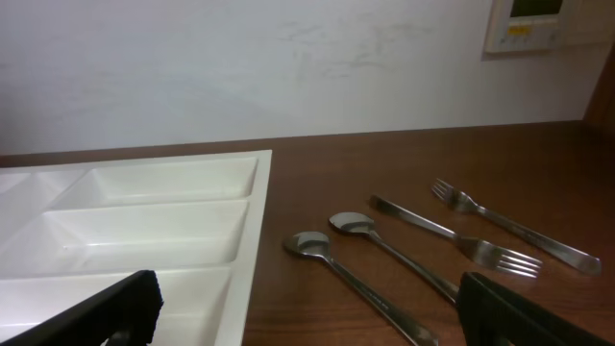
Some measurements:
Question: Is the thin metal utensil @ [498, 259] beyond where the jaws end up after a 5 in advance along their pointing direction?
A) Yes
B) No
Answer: A

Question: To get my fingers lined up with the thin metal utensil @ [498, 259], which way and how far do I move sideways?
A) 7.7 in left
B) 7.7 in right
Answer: B

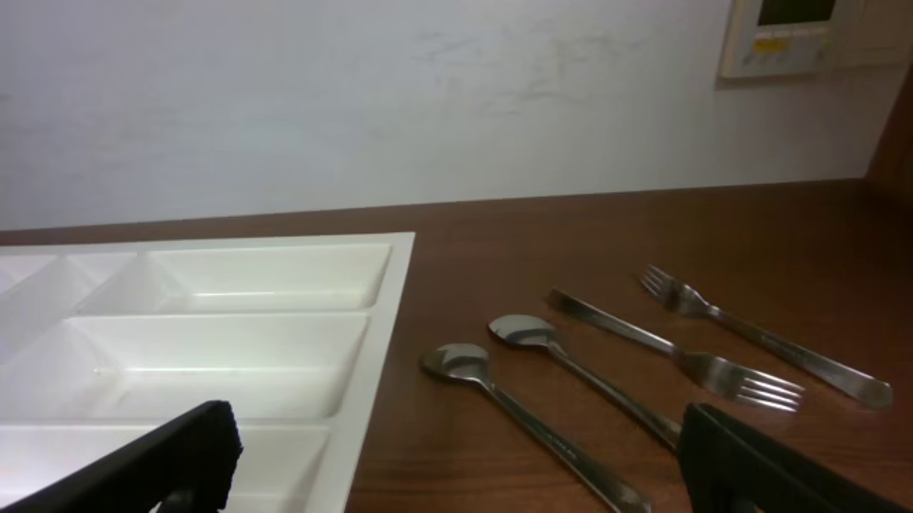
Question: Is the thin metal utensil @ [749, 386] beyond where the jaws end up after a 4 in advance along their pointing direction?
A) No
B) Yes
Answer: B

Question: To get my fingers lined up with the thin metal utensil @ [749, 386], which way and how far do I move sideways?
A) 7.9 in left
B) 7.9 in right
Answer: B

